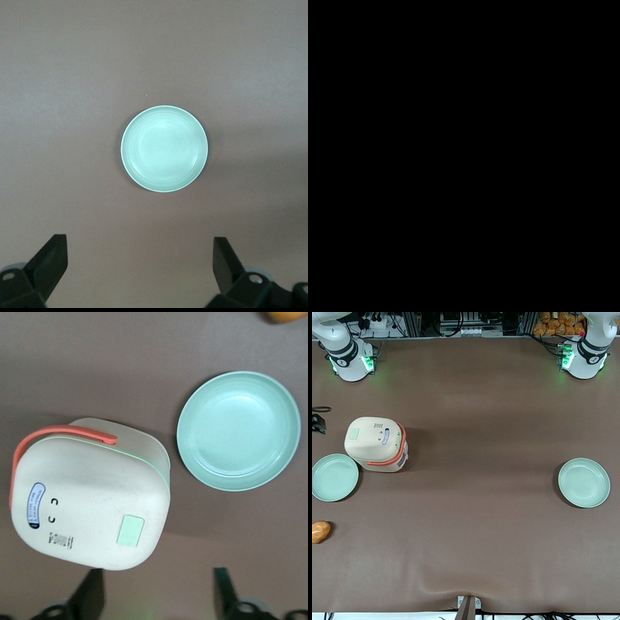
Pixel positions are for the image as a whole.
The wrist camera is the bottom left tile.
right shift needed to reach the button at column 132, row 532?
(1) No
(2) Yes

1

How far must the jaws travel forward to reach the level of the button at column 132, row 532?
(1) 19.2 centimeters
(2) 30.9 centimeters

1

